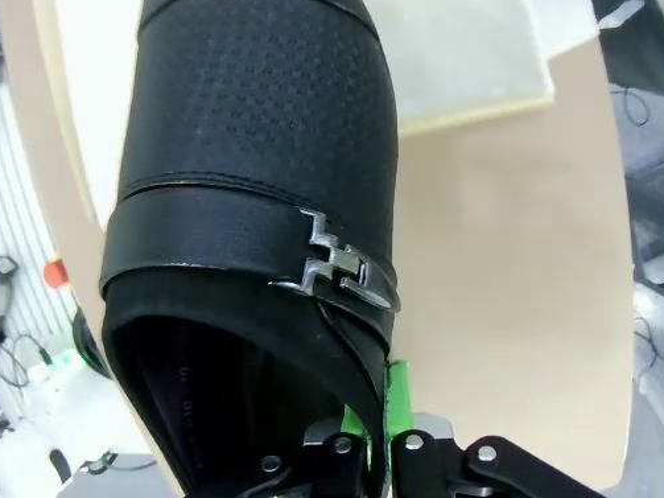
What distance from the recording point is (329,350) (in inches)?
4.56

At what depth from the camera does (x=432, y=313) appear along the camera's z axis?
1.439 feet

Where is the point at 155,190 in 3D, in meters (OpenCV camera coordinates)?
(-0.046, -0.015, 0.117)

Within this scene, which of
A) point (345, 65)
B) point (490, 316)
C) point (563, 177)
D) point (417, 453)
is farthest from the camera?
point (490, 316)

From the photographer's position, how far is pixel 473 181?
0.39m

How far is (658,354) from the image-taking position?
126.3 centimetres

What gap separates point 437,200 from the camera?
1.329ft

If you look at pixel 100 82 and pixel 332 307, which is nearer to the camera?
pixel 332 307

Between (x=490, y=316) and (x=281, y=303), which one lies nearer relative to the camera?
(x=281, y=303)

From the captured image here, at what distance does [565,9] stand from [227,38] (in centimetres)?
32.3

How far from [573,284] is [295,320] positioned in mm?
372

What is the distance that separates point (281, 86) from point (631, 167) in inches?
51.13

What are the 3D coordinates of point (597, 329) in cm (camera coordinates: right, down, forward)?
(25.8, 7.8, 41.1)

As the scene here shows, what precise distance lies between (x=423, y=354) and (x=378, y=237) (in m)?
0.34

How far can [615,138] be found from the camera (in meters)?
0.36

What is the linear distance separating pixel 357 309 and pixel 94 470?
85.4cm

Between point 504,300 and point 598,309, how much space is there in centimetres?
9.7

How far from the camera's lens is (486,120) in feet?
1.24

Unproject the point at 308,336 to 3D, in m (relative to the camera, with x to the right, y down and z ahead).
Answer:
(-0.006, 0.021, 0.113)

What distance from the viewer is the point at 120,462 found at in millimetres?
774

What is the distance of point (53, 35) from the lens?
15.44 inches

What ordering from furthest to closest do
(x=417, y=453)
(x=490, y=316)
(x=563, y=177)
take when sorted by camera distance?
(x=490, y=316), (x=563, y=177), (x=417, y=453)

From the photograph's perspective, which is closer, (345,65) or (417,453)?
(417,453)
